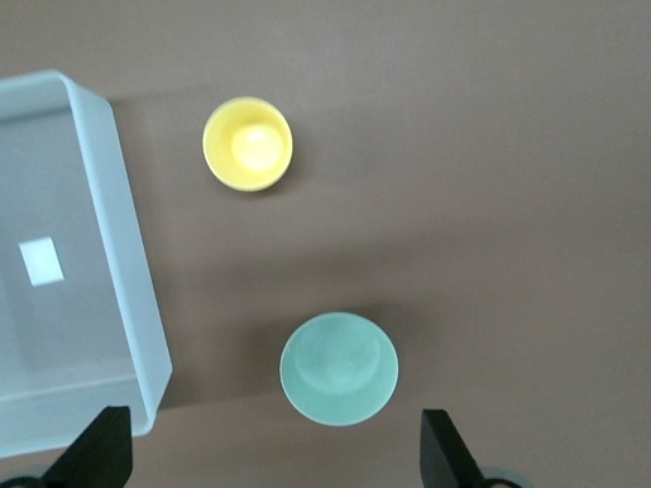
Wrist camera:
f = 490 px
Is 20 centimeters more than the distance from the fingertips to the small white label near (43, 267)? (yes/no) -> no
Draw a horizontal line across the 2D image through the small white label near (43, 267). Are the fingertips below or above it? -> below
